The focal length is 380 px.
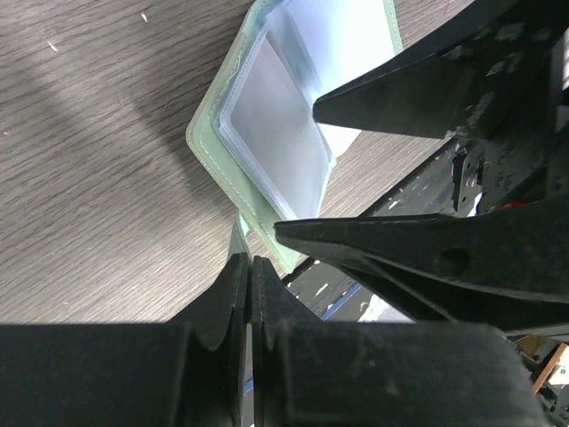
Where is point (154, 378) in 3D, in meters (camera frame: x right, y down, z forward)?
(-0.011, 0.013, 0.030)

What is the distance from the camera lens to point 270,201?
16.9cm

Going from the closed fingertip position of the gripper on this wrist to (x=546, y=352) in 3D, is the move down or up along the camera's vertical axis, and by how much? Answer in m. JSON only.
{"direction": "down", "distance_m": 0.934}

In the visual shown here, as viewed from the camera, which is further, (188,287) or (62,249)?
(188,287)

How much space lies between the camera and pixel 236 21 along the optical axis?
0.538 feet

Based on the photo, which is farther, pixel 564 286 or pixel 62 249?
pixel 62 249

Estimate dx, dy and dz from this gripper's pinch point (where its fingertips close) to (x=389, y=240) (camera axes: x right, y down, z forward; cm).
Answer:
(4.7, -1.1, -3.0)

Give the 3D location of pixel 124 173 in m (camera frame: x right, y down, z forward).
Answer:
(-0.066, -0.017, 0.155)

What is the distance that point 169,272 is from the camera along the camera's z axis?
19.0 centimetres

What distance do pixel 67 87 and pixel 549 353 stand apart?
3.314m

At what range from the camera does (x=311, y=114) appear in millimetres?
201

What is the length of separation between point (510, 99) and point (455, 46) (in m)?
0.035

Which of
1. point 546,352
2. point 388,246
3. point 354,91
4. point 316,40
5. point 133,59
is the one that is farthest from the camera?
point 546,352

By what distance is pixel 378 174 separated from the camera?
290 millimetres

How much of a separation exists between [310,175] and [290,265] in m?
0.048

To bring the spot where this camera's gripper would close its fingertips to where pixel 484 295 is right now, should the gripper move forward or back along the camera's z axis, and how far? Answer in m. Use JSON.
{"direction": "back", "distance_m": 0.026}

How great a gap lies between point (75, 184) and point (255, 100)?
0.258 ft

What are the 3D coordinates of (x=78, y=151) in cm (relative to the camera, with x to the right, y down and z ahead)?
(-7.8, -2.3, 13.9)

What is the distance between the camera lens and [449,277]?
0.101 m

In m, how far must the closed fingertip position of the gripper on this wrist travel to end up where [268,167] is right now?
0.043

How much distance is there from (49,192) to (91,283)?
0.152ft

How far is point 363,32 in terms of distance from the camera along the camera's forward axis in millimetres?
216

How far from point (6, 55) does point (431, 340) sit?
0.142 metres

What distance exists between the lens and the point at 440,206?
0.381 metres

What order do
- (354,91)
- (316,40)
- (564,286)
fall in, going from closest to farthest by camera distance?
1. (564,286)
2. (354,91)
3. (316,40)

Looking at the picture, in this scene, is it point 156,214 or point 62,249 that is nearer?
point 62,249

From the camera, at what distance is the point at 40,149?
0.426ft
